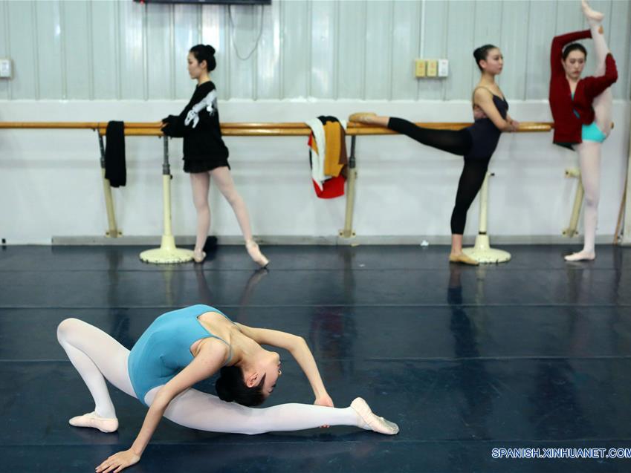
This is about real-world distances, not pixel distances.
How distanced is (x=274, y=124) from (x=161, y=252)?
1268 millimetres

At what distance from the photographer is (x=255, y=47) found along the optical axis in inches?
235

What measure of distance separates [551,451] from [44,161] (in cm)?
480

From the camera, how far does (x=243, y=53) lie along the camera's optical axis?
19.6 ft

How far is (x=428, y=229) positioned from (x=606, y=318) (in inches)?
91.6

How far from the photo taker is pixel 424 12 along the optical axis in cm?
600

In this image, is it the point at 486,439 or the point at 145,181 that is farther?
the point at 145,181

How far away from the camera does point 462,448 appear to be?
8.43 ft

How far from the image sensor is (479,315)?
4.14m

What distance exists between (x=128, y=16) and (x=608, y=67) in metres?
3.60

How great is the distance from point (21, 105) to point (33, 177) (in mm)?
570

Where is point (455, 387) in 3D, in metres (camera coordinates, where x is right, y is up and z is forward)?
(0.57, -0.62, 3.11)

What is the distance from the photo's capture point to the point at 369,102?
6.08m

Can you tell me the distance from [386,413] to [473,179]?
2.98 m

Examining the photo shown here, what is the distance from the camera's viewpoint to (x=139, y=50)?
19.5 ft

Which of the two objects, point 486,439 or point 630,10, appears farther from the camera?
point 630,10

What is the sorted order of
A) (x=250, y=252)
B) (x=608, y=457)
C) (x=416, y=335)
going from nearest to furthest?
(x=608, y=457) → (x=416, y=335) → (x=250, y=252)

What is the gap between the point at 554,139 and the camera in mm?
5670

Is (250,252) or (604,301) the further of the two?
(250,252)

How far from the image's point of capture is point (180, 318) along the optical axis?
2.54 metres

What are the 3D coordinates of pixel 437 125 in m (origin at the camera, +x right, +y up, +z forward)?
(0.91, 0.83, 5.66)

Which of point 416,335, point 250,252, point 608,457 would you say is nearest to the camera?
point 608,457

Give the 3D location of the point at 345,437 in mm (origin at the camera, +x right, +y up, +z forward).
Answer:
(107, -710, 2665)
